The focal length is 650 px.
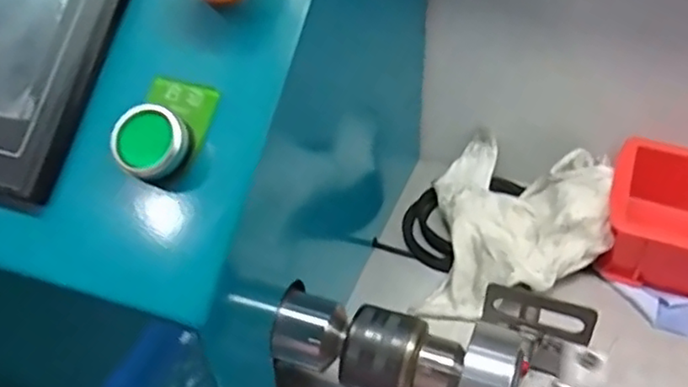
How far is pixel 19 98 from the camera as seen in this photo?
0.926ft

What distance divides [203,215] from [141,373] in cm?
15.3

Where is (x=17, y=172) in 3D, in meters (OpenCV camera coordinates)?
(-0.132, -0.009, 0.274)

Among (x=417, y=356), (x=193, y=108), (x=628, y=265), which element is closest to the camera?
(x=193, y=108)

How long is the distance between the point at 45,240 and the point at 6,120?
54 mm

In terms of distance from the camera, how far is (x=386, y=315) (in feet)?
1.013

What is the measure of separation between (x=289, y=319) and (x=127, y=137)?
0.115 meters

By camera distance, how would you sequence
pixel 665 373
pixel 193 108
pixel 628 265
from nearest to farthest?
1. pixel 193 108
2. pixel 665 373
3. pixel 628 265

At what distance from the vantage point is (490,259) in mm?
418

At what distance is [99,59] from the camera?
11.22 inches

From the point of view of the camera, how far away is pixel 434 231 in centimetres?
48.0

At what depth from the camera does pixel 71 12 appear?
0.942 feet

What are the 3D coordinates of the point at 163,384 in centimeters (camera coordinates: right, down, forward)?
(-10.4, 11.1, 39.2)

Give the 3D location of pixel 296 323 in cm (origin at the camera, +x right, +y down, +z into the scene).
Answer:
(-2.2, 6.1, 31.3)

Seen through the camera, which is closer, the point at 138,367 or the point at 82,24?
the point at 82,24

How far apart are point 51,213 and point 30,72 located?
0.198ft

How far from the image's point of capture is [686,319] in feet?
1.320

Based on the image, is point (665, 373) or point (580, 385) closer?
point (580, 385)

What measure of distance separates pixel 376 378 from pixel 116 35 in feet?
0.622

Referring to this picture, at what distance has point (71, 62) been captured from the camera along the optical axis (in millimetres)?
282

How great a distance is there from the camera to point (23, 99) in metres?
0.282

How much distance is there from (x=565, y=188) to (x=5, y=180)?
0.328 m
